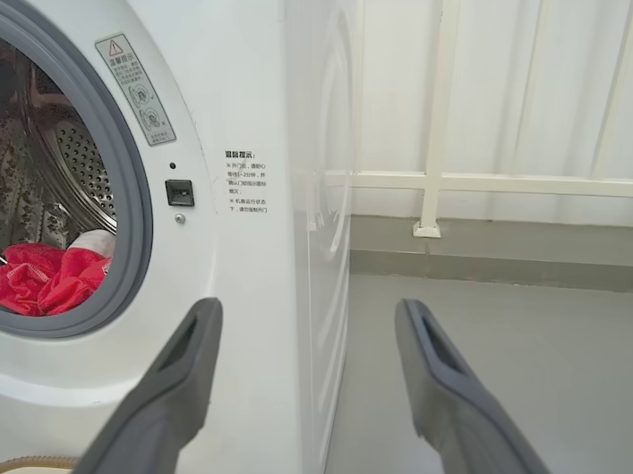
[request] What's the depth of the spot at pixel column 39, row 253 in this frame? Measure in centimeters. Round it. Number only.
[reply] 49
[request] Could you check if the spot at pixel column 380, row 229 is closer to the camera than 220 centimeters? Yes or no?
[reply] Yes
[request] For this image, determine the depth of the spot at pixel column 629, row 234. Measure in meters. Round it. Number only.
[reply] 1.15
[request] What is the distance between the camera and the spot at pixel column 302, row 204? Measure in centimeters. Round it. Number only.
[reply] 34
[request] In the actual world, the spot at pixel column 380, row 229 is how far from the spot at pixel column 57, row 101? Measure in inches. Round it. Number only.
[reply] 32
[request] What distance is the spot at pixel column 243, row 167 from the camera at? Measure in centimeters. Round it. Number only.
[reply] 30
